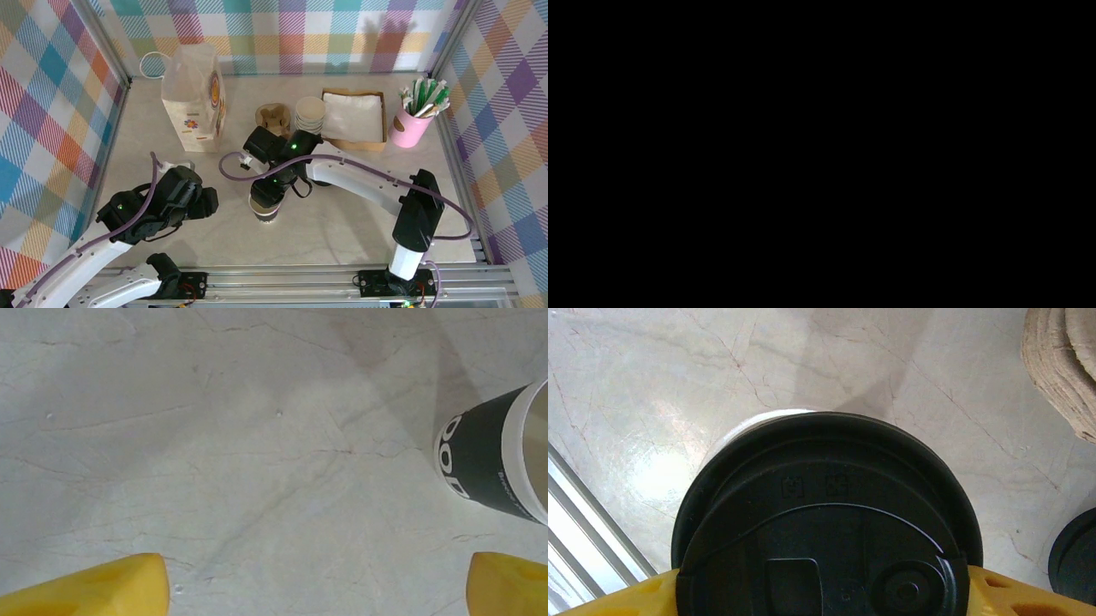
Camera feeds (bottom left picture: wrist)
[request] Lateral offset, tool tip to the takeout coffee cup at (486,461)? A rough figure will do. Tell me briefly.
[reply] Just about 92 millimeters right.
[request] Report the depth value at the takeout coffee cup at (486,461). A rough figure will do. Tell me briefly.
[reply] Depth: 231 millimeters.
